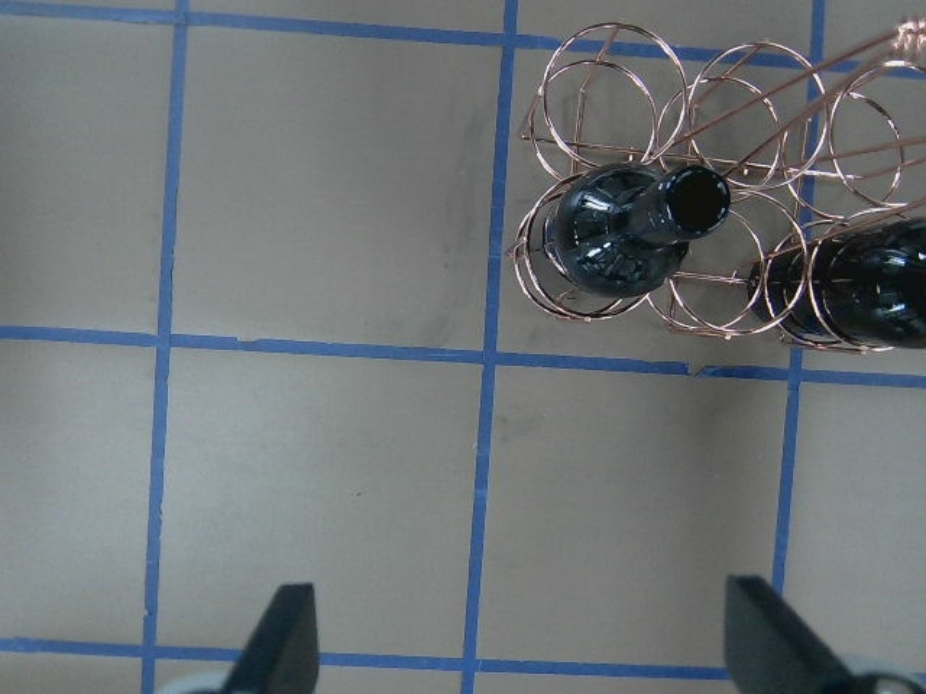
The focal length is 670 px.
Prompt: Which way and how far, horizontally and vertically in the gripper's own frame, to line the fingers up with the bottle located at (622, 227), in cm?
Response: Right 6.2 cm and up 9.6 cm.

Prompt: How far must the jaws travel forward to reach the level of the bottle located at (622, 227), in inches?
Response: 6.6 in.

